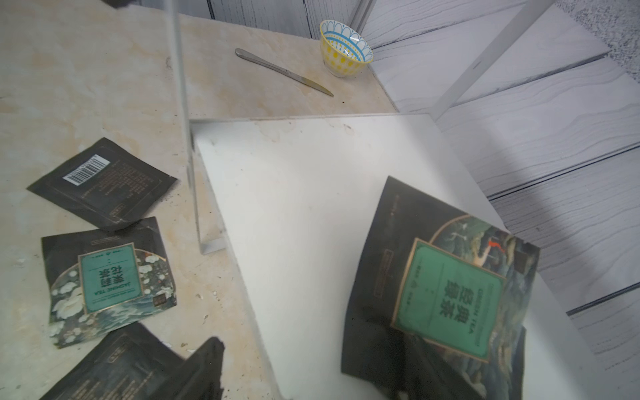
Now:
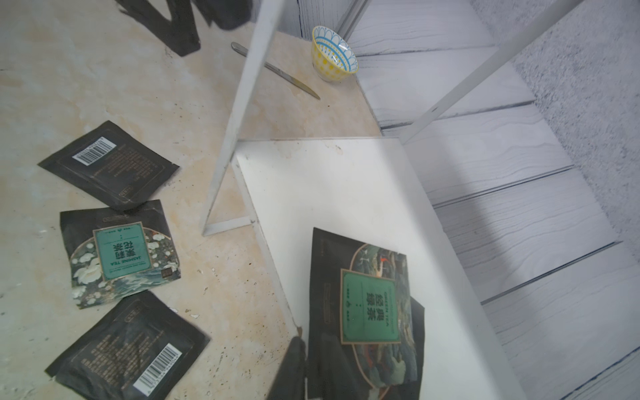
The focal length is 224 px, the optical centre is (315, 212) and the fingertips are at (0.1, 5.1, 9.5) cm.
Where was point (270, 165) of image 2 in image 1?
[248, 151]
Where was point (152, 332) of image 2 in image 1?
[139, 374]
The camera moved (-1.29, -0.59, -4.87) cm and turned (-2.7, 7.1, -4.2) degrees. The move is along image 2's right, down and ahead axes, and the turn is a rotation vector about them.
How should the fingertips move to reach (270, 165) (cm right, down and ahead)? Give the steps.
Match in image 1: (248, 151)
Lens distortion: small
With the camera's turn undone = (248, 151) rotated by (2.7, -7.1, 4.2) degrees = (221, 130)
Shift in x = 221 − 270 = -49 px
Pixels from centre = 221 − 315 = -94 px
Depth = (focal length × move right − pixels from centre × move ahead) / shift = (224 × (-1.29) − (-94) × (-4.87)) / (-49) = (-288.96 − 457.78) / (-49) = -746.74 / (-49) = 15.2 cm
Right of the camera ≈ -3.0 cm
Down from the camera ≈ -3.0 cm
From the fingertips = (right, down, depth) − fingertips = (-3.0, -3.0, 15.2) − (0.1, 5.1, 9.5) = (-3.1, -8.1, 5.7) cm
Between the fingers? no
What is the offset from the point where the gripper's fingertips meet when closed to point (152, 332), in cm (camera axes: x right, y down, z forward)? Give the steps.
Match in image 1: (139, 374)
Lens distortion: small
With the camera's turn undone = (139, 374) rotated by (2.7, -7.1, 4.2) degrees = (84, 361)
Shift in x = 84 − 152 = -68 px
Pixels from centre = 84 − 315 = -231 px
Depth = (focal length × move right − pixels from centre × move ahead) / shift = (224 × (-1.29) − (-231) × (-4.87)) / (-68) = (-288.96 − 1124.97) / (-68) = -1413.93 / (-68) = 20.8 cm
Right of the camera ≈ -15.1 cm
Down from the camera ≈ 10.2 cm
From the fingertips = (right, down, depth) − fingertips = (-15.1, 10.2, 20.8) − (0.1, 5.1, 9.5) = (-15.2, 5.1, 11.3) cm
Between the fingers? no
